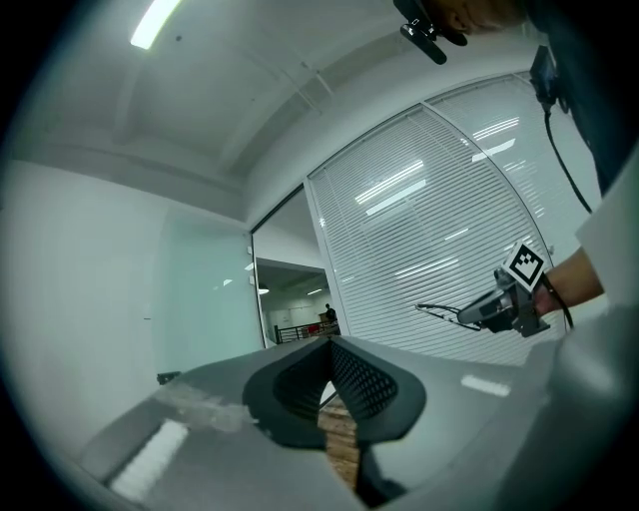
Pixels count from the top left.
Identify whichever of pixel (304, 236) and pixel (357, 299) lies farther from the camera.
pixel (304, 236)
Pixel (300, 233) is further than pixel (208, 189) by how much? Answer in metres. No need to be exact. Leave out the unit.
1.3
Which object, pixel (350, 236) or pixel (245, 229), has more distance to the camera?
pixel (245, 229)
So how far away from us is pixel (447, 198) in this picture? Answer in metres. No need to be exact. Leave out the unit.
0.6
